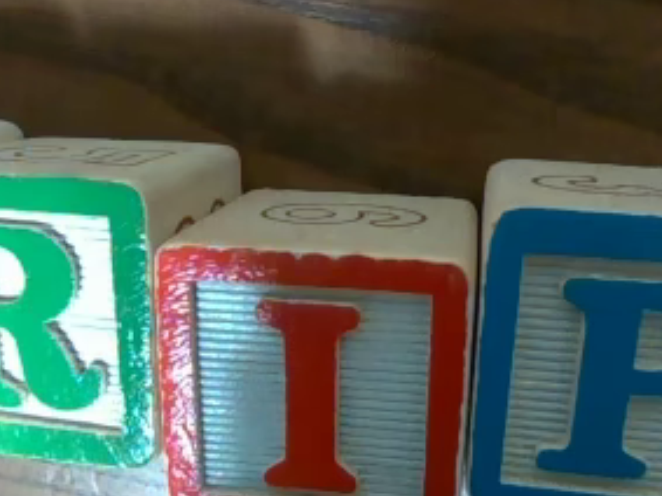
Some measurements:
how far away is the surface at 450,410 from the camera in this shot 6.9 centimetres
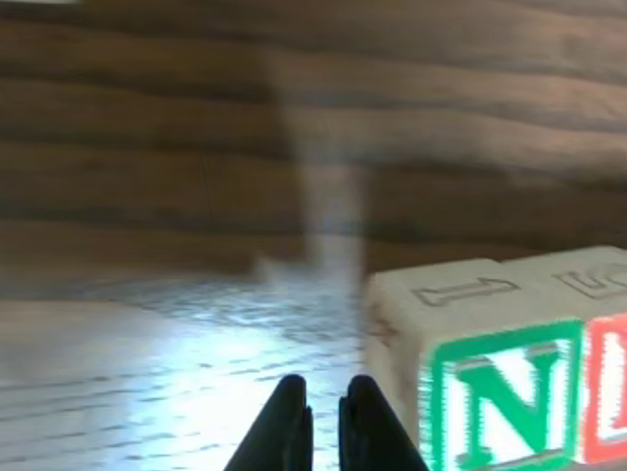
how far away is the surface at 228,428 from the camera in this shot 12.3 centimetres
